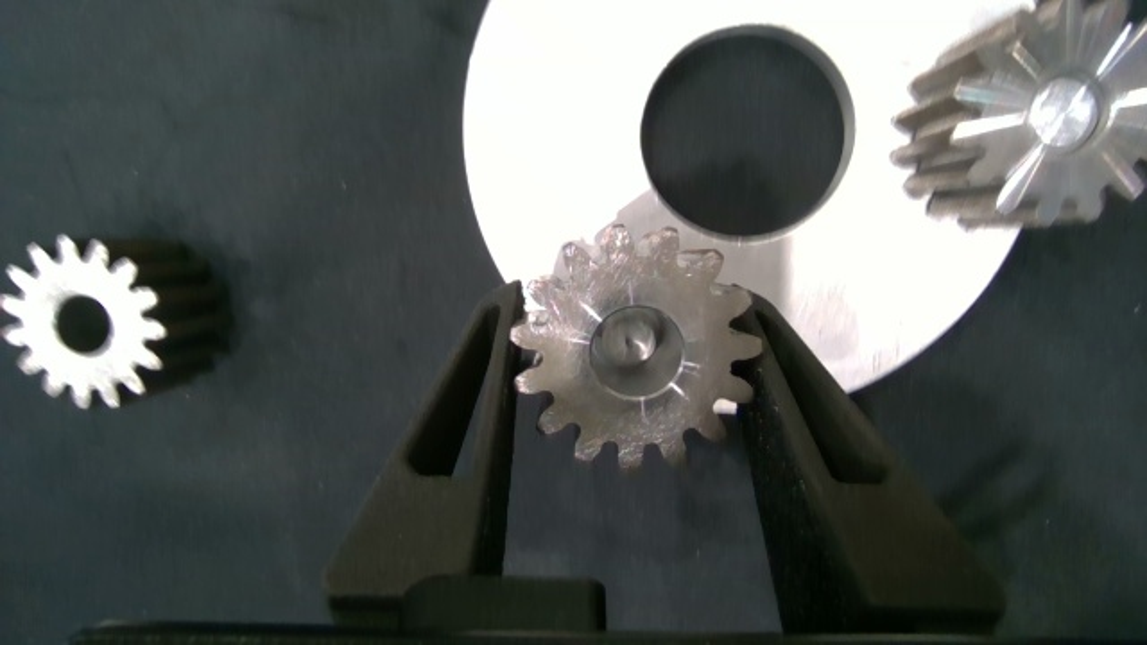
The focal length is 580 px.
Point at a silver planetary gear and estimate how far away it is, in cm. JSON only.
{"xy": [628, 332], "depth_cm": 10.2}
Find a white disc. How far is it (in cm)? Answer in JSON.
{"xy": [873, 271], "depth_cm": 13.9}
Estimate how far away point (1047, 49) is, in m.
0.104
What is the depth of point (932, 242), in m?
0.137
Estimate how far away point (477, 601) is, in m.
0.061
